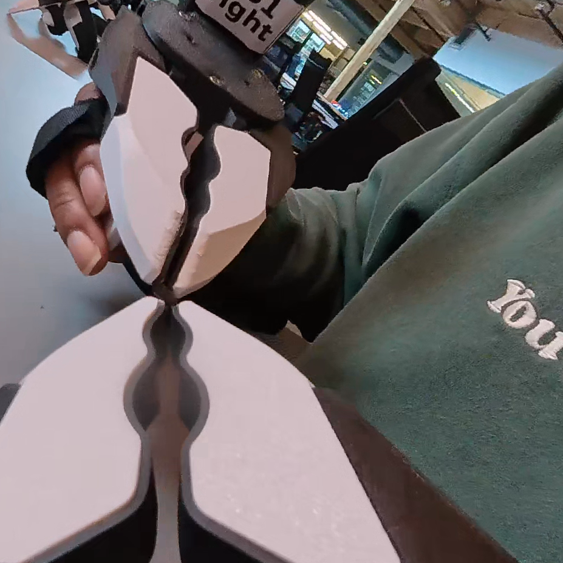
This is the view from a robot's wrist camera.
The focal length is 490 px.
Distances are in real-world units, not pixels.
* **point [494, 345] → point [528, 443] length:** 1.9 inches
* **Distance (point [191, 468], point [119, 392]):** 0.9 inches
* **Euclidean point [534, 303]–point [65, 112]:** 8.1 inches
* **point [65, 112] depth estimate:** 6.8 inches
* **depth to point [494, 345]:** 9.3 inches
